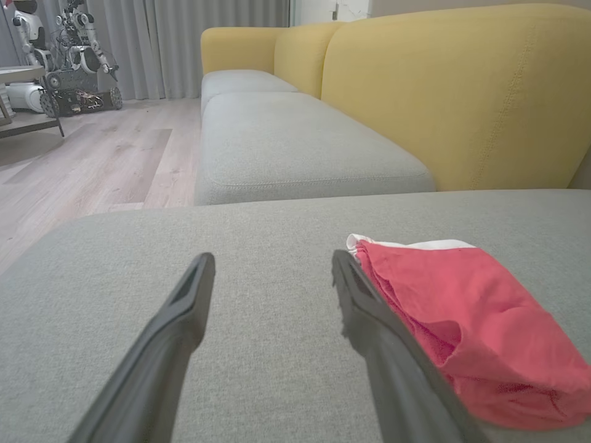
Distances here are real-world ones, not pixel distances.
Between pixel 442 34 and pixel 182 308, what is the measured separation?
93.5 cm

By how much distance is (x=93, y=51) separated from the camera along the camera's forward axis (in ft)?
8.602

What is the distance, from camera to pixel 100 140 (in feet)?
6.403

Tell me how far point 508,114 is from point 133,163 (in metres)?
1.631

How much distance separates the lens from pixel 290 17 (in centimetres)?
313.6

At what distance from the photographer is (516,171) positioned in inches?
27.36

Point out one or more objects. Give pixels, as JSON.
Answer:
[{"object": "folded garment", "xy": [457, 319]}]

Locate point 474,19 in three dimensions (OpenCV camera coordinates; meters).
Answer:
(0.400, -0.453, 0.703)

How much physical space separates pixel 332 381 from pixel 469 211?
0.357 metres

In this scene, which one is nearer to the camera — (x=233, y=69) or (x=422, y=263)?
(x=422, y=263)

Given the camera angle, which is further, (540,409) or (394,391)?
(540,409)

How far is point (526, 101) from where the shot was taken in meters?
0.618

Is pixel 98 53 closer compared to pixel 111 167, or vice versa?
pixel 111 167

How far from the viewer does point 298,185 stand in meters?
0.646

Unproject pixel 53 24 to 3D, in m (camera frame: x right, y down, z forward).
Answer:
(-2.284, -1.872, 2.641)

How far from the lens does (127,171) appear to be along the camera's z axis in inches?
58.97

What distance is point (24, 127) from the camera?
5.943 feet

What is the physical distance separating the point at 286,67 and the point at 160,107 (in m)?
1.449
